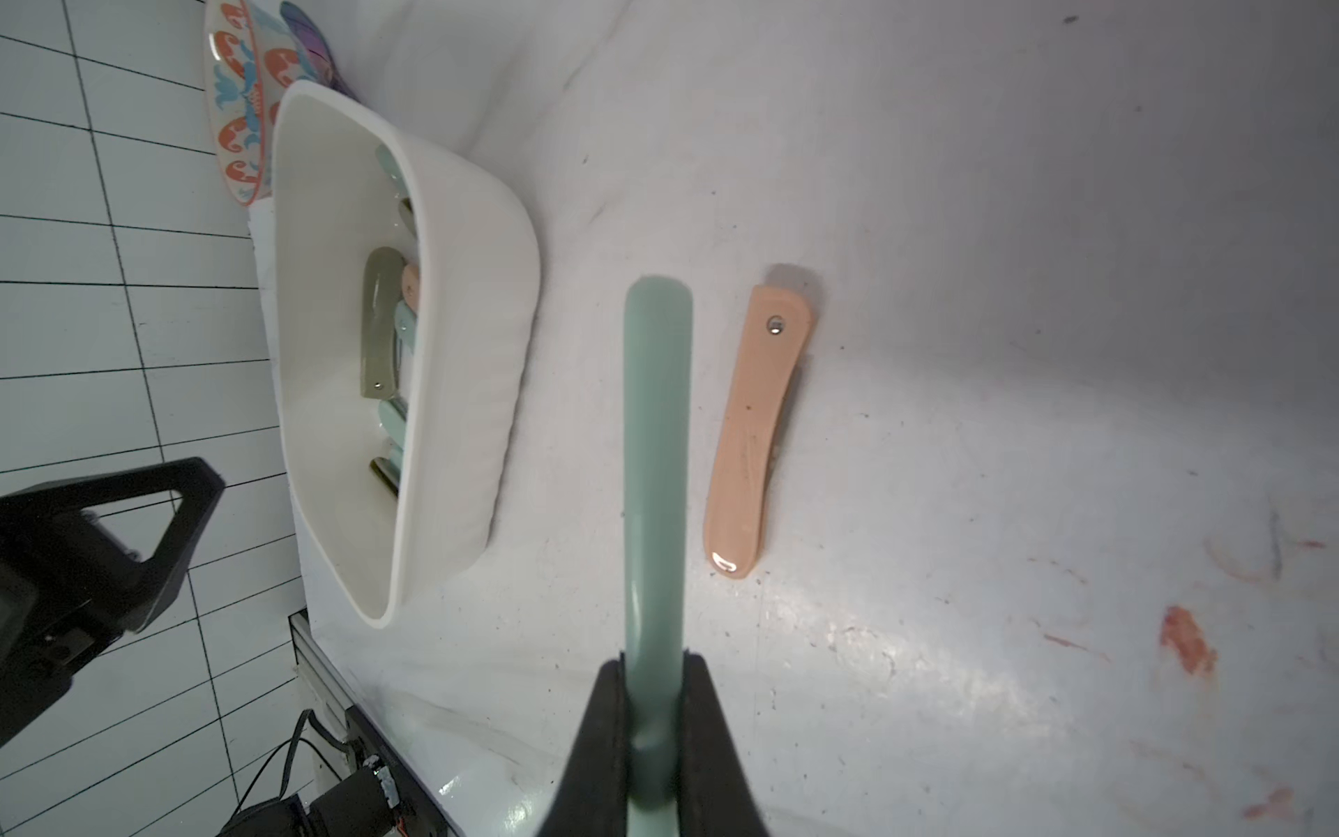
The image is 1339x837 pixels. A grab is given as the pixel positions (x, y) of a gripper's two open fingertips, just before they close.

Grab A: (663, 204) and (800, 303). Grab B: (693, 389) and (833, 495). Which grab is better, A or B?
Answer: B

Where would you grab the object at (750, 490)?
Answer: [[704, 419], [812, 460]]

